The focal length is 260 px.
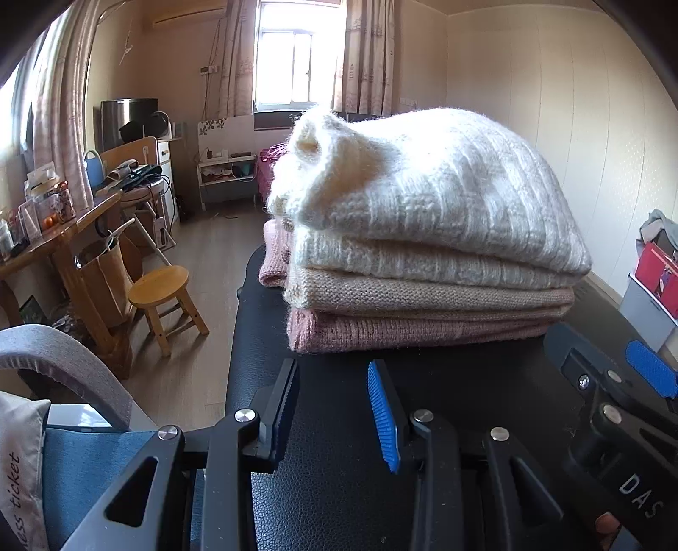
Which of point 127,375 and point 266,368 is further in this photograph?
point 127,375

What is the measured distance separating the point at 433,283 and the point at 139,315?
113.2 centimetres

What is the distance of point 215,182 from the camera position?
6.023ft

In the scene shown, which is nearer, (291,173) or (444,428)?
(444,428)

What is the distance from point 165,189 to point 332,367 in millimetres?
1717

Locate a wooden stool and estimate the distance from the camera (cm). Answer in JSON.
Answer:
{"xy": [163, 288], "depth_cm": 67.0}

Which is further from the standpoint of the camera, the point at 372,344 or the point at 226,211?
the point at 226,211

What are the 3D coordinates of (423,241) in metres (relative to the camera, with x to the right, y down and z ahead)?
(0.043, -0.026, 0.120)

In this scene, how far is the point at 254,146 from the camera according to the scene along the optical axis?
6.653 feet

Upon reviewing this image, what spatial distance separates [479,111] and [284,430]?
3452 mm

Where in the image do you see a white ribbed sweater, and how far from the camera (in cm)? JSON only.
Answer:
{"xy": [432, 187], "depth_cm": 11.1}

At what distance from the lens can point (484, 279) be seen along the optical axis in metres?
0.131

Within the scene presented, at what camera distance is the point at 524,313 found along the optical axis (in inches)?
6.00

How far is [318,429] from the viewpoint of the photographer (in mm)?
127

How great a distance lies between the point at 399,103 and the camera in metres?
2.376

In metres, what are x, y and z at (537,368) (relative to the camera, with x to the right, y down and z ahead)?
(0.160, 0.057, 0.153)

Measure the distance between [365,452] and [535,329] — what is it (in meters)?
0.179

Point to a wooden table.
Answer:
[55, 246]

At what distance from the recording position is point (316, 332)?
0.134m

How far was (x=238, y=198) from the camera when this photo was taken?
2.028 meters
